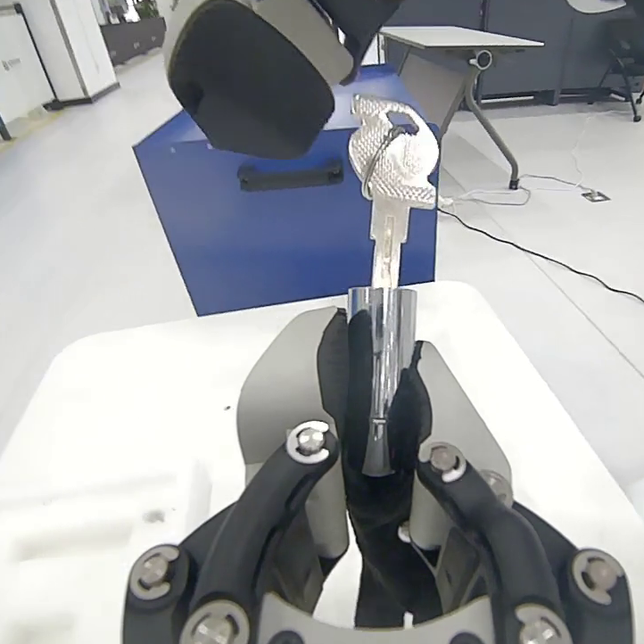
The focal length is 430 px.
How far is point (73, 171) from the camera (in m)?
3.140
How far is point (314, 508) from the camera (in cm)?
8.0
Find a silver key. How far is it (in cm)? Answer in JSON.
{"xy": [394, 167], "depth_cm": 11.4}
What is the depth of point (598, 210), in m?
2.277
